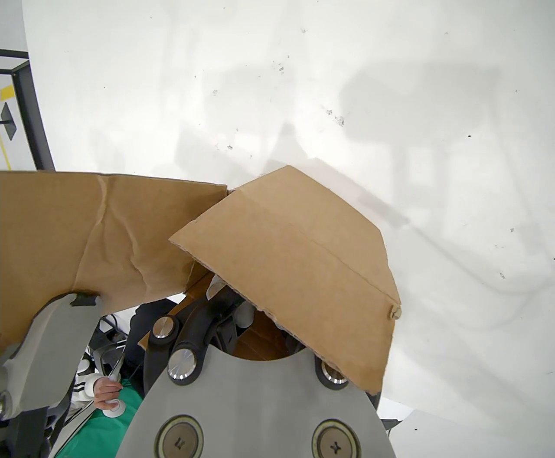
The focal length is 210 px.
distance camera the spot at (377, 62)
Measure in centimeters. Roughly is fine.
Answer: 11
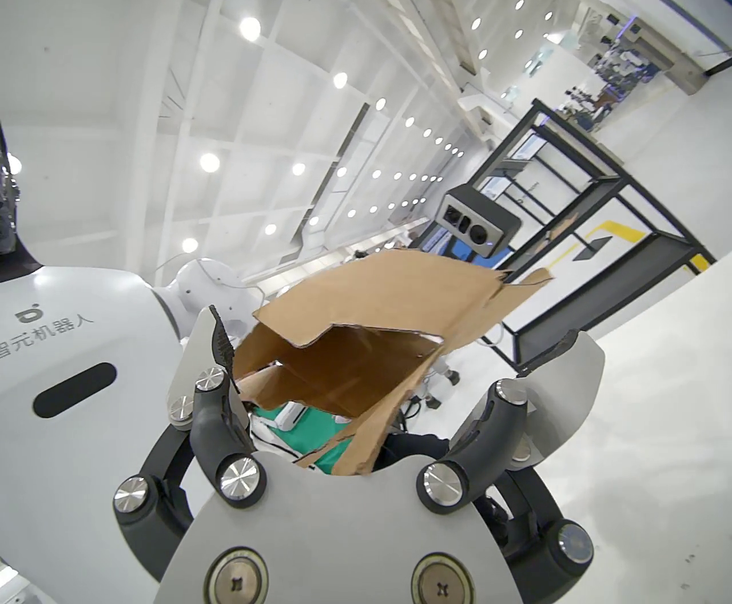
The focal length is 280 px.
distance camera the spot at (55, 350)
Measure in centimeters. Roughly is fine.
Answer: 23
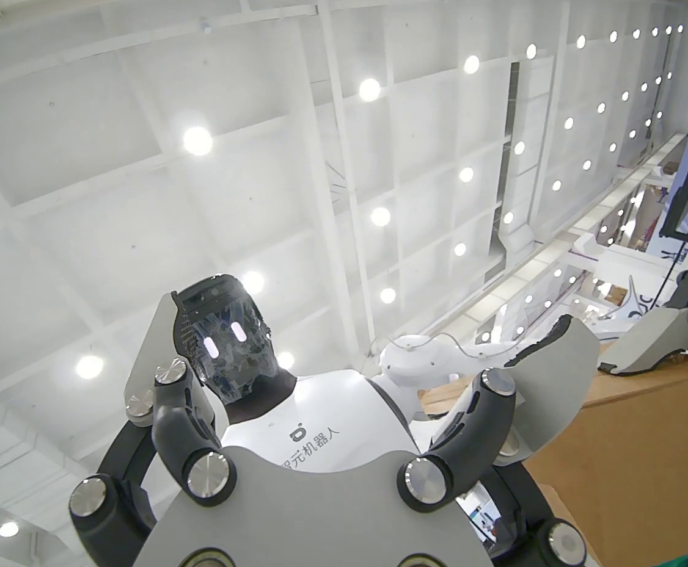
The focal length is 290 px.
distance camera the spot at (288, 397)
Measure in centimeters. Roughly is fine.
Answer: 44
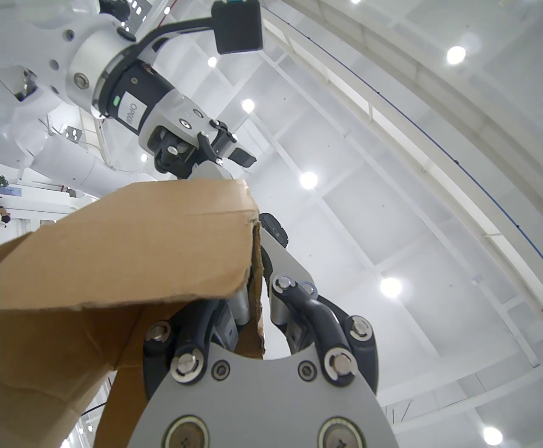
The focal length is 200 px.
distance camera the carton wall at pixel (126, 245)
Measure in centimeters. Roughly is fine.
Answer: 7
